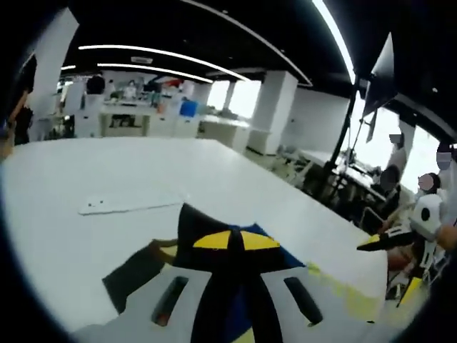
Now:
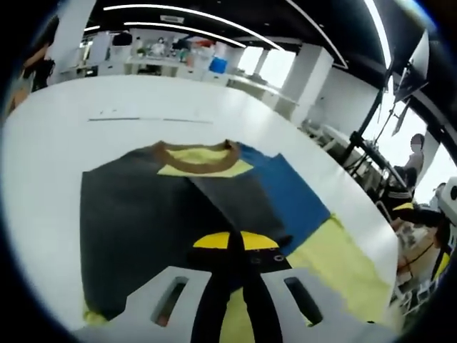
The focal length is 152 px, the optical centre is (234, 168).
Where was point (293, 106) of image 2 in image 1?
[265, 135]
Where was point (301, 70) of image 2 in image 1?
[268, 97]
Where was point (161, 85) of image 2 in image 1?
[137, 152]
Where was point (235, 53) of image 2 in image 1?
[203, 90]
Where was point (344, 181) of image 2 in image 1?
[321, 220]
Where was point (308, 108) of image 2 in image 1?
[280, 134]
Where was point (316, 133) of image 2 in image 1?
[292, 157]
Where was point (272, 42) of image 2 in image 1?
[237, 74]
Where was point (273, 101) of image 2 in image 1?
[246, 135]
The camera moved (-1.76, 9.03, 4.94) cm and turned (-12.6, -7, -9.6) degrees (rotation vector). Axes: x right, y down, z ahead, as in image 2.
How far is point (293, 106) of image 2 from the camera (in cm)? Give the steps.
In image 1: (265, 135)
Lens distortion: too large to triangulate
Depth ≈ 341.1 cm
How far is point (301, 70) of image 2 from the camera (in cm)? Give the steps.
In image 1: (268, 97)
Lens distortion: too large to triangulate
Depth ≈ 322.1 cm
